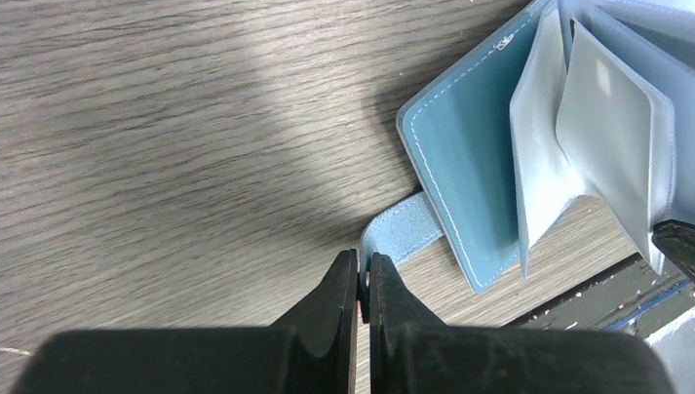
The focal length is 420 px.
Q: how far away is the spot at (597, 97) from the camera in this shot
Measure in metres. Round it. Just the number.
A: 0.13
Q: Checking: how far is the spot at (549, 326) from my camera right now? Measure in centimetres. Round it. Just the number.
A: 26
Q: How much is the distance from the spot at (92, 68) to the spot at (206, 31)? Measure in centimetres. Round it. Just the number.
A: 3
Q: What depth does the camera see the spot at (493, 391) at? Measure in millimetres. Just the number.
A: 30
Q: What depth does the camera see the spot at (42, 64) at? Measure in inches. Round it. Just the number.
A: 4
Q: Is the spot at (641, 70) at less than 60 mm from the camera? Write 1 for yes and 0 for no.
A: 0
